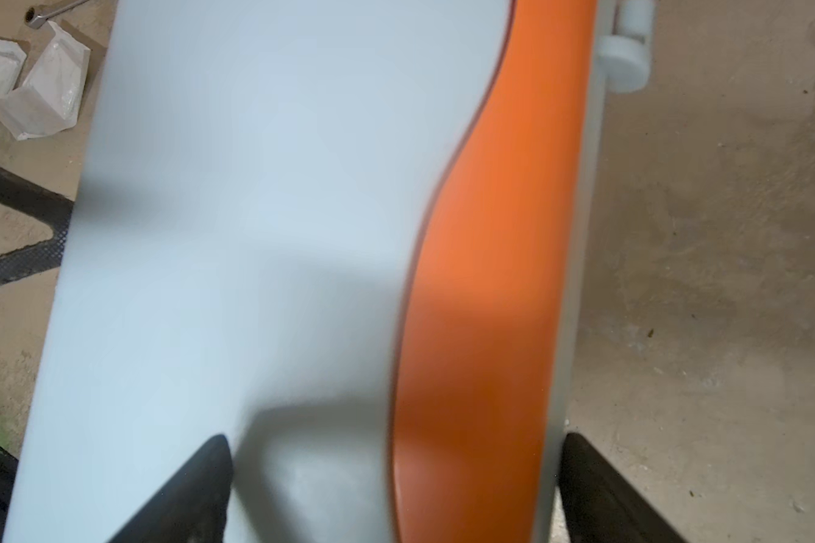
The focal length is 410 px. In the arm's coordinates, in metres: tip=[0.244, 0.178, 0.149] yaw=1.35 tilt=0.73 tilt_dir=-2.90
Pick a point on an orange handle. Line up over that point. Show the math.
Orange handle: at (494, 239)
Where the gripper would land: (393, 458)
Offset right in the picture ≈ 0.026 m
Offset up in the picture ≈ 0.045 m
Picture right, in the arm's axes = (cos(yaw), sin(yaw)) = (cos(1.35), sin(1.35)) = (0.219, 0.976)
Picture up, in the arm's axes = (-sin(yaw), cos(yaw)) = (-0.976, 0.219)
Move = offset right × picture right + offset up × picture up = 0.026 × (0.219, 0.976) + 0.045 × (-0.976, 0.219) = (-0.038, 0.035) m
Goal = tip + move = (0.244, 0.178) + (-0.038, 0.035) = (0.206, 0.213) m
Distance to move = √((-0.038)² + 0.035²) = 0.052 m
Lined up to begin with (within 0.02 m)? 0.052 ≥ 0.02, so no
